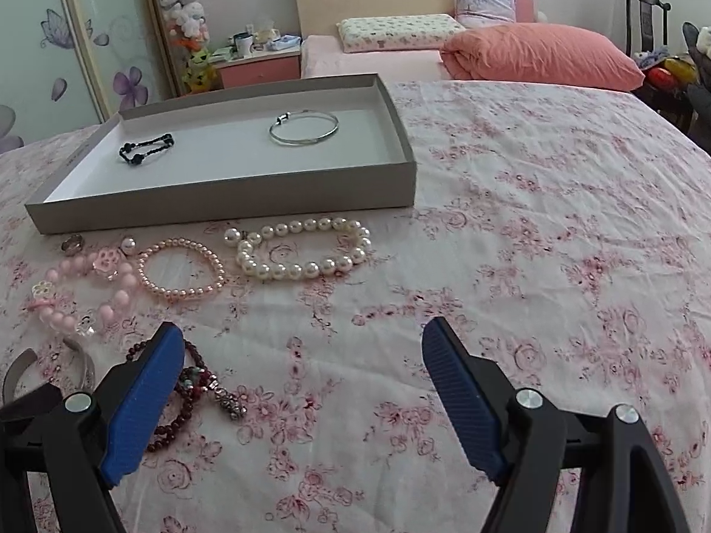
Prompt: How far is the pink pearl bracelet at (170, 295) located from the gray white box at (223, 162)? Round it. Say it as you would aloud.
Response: Six inches

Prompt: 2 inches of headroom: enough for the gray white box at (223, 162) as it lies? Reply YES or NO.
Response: YES

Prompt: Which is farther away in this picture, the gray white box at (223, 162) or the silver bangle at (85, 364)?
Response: The gray white box

